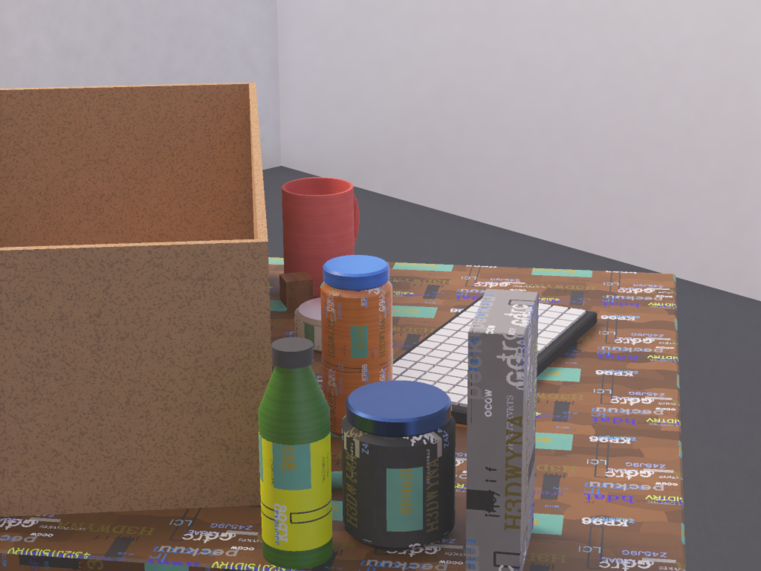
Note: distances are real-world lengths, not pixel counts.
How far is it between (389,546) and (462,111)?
4065 mm

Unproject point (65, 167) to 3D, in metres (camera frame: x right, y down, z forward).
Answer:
(-0.348, -0.130, 1.835)

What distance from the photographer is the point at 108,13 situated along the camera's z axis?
534.3 cm

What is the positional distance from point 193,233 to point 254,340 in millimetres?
603

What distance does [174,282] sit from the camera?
126.8 centimetres

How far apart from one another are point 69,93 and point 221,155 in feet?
0.584

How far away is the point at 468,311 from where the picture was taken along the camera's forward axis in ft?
5.641

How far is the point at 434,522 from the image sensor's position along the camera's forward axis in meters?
1.252

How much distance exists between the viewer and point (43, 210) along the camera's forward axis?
72.76 inches

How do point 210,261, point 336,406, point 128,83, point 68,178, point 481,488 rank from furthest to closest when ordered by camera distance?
point 128,83 > point 68,178 > point 336,406 > point 210,261 > point 481,488

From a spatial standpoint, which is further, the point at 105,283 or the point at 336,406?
the point at 336,406

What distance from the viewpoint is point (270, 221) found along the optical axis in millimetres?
5307

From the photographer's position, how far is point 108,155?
183.5 cm

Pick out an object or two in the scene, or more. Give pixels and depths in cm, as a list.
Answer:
- box (501, 430): 117.1 cm
- bottle (295, 461): 120.3 cm

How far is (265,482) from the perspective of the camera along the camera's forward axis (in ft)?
4.003

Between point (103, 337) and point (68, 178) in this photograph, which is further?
point (68, 178)

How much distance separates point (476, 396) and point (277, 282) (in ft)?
2.391

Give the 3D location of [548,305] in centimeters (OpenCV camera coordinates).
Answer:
(17.5, 2.1, 173.5)
